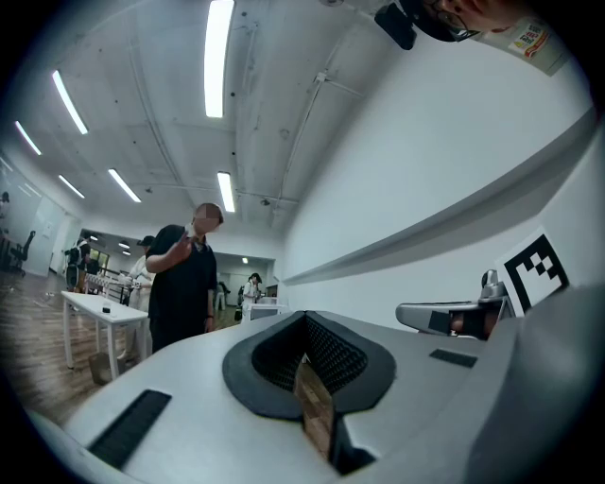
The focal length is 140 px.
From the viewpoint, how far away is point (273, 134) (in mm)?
1824

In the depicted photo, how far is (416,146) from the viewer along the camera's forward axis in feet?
1.970

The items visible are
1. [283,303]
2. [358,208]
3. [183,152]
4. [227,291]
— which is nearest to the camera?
[358,208]

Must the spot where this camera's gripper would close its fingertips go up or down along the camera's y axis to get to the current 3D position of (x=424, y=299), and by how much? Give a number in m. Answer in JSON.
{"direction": "down", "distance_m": 0.272}

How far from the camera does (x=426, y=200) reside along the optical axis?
1.853 feet

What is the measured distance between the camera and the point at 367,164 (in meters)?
1.034

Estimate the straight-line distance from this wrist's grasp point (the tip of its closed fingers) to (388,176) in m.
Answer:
1.021

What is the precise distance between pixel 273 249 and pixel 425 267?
3869mm

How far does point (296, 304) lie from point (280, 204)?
224.0cm

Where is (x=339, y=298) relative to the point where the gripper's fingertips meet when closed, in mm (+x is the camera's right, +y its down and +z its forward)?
(377, 551, 1321)

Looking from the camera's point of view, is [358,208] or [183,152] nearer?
[358,208]

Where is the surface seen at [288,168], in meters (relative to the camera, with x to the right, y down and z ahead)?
(-0.229, -1.136, 2.081)

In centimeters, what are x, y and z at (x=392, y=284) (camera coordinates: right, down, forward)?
(61.3, 29.4, 86.8)

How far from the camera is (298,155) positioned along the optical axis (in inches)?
80.47

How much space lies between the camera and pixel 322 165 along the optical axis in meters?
1.967

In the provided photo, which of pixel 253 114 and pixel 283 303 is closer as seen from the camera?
pixel 253 114

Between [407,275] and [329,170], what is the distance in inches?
60.13

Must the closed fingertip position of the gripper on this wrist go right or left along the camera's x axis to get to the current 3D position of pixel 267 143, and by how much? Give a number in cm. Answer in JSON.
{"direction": "left", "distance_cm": 58.0}

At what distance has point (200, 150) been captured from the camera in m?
2.019

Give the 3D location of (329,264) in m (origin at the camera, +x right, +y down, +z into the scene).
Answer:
(0.292, 0.257, 1.578)

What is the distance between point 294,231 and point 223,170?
77.76 inches

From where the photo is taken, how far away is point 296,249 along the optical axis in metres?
2.718

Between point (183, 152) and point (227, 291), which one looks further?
point (227, 291)

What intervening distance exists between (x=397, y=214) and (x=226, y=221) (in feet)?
14.186

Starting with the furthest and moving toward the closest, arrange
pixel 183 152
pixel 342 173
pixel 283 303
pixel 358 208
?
pixel 283 303 → pixel 183 152 → pixel 342 173 → pixel 358 208

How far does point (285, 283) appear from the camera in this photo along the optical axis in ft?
12.780

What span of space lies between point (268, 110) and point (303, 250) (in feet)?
6.967
